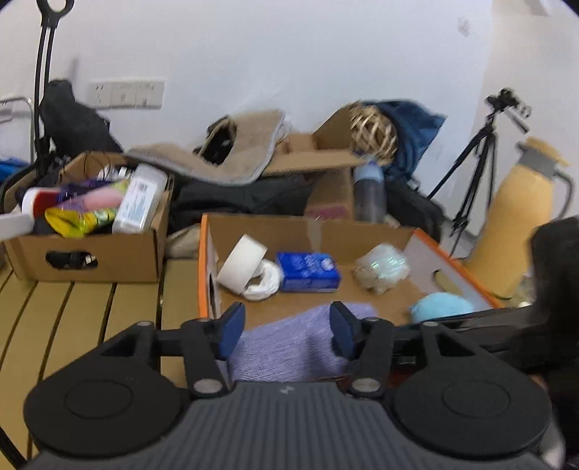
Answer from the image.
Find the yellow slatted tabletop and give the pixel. (72,314)
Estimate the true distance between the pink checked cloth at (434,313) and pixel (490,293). no pink checked cloth in view
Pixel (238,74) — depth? about 0.699 m
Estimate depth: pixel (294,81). about 0.762 m
